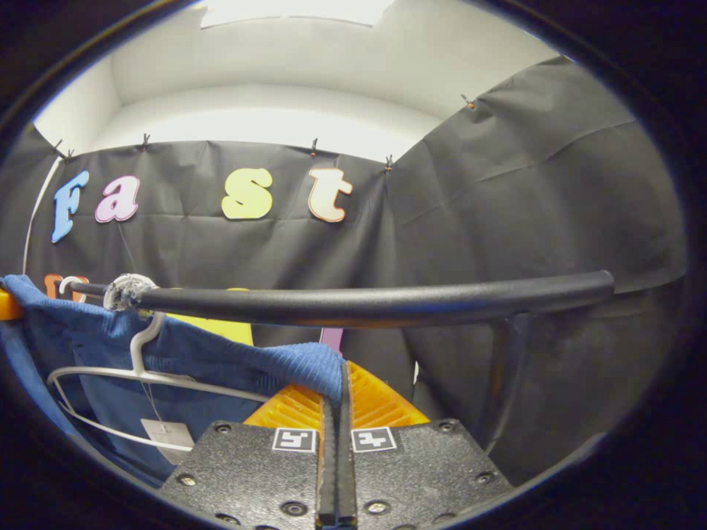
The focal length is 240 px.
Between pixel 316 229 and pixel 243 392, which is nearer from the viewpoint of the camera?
pixel 243 392

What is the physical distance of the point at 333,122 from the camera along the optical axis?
1.000 metres

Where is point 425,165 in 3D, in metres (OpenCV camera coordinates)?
(0.231, -0.355, 0.685)

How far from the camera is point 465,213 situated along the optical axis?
0.545m

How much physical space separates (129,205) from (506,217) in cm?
105.6

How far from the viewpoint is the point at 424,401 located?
2.126 feet

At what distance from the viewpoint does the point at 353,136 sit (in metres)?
0.993

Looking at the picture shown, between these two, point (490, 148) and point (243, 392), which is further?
point (490, 148)

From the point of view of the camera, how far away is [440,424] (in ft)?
0.213

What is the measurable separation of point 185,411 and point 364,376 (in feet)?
0.475

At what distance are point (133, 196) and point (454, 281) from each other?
1.019 metres

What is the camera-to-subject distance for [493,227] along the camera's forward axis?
0.467m

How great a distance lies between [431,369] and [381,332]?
0.695 ft

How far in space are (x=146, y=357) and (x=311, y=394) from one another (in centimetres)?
12.3

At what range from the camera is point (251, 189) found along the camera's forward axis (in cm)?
70.3

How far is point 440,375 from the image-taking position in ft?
1.932

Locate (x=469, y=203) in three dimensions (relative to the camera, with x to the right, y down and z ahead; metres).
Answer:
(0.286, -0.176, 0.534)

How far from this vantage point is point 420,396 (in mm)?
668

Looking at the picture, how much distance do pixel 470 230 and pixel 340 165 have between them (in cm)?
55.9

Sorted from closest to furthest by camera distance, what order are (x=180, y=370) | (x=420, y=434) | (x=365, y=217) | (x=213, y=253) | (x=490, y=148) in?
(x=420, y=434) < (x=180, y=370) < (x=490, y=148) < (x=213, y=253) < (x=365, y=217)

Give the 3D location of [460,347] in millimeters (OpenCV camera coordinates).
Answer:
(274, 224, 532)

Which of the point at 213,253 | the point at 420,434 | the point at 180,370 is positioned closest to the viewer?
the point at 420,434

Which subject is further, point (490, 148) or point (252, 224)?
point (252, 224)
